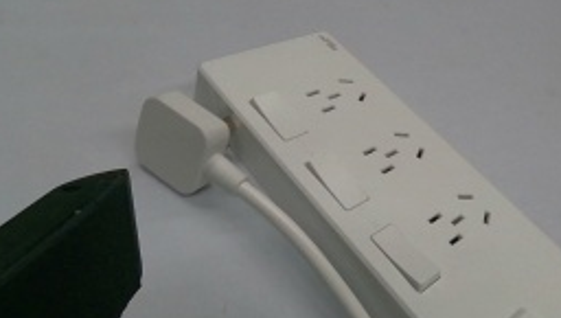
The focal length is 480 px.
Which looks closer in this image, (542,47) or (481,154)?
(481,154)

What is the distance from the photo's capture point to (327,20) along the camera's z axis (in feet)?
1.093

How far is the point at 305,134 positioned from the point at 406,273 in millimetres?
80

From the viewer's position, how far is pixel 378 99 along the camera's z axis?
9.80 inches

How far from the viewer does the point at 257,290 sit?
0.634ft

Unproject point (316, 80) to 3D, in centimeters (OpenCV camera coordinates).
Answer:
(2.0, -4.1, 25.1)

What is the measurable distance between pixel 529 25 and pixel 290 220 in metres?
0.317

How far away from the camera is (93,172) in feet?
0.718

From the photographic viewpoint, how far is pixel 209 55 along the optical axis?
0.937 feet

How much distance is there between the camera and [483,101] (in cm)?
30.6

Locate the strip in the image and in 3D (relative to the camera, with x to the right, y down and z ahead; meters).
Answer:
(397,224), at (0.050, 0.028, 0.196)

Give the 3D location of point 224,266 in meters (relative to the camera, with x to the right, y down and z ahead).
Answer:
(-0.022, 0.044, 0.198)

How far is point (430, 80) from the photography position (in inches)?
12.22

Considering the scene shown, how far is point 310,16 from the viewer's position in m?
0.333

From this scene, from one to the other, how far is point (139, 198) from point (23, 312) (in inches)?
5.91

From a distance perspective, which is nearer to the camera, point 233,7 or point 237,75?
point 237,75

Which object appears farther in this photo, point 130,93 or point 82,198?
point 130,93

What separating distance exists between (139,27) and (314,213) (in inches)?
6.54
